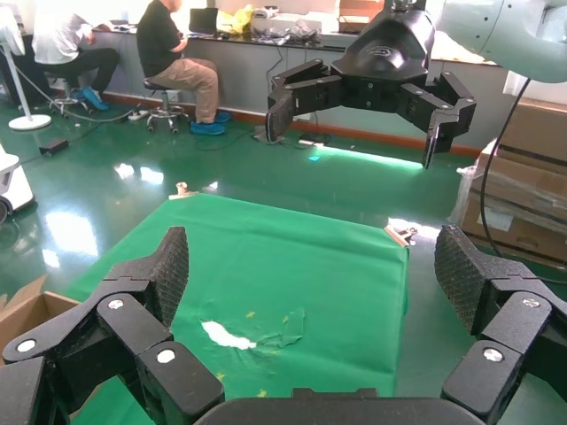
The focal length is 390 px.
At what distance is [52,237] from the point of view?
7.001 feet

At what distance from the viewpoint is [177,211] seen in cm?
93.9

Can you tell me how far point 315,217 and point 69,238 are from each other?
5.748 ft

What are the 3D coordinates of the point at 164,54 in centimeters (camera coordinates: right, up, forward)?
(-96.2, 127.6, 312.6)

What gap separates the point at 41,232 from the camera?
2.171m

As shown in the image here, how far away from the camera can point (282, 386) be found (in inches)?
21.92

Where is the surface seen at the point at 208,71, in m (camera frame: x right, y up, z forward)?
(-0.637, 1.201, 3.293)

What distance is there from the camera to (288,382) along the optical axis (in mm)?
562

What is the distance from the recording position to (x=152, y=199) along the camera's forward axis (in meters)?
2.498

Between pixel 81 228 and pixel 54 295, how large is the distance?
1.769 m

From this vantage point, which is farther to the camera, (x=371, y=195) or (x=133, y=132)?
(x=133, y=132)

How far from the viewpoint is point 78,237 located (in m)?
2.142

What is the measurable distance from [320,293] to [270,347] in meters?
0.152

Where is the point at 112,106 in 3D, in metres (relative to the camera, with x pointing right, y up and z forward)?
(-1.785, 1.102, 4.035)

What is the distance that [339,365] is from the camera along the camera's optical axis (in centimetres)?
59.1

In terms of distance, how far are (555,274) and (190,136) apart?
2.812 meters

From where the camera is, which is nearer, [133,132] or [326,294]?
[326,294]

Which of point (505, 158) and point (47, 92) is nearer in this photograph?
point (505, 158)

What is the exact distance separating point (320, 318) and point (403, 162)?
2.568m

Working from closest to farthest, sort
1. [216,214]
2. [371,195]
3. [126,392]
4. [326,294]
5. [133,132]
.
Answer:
1. [126,392]
2. [326,294]
3. [216,214]
4. [371,195]
5. [133,132]

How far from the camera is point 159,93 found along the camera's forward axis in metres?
3.862

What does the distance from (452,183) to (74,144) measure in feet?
9.760

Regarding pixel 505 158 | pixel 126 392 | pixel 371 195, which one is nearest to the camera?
pixel 126 392
